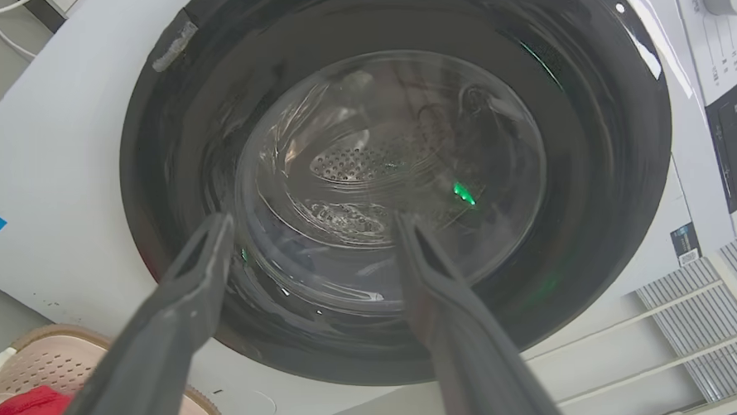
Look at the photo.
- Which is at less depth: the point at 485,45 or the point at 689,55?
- the point at 485,45
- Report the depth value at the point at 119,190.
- about 15.6 inches
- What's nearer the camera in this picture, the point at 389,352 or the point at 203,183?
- the point at 203,183
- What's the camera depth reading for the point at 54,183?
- about 15.2 inches
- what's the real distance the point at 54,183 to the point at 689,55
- about 24.8 inches
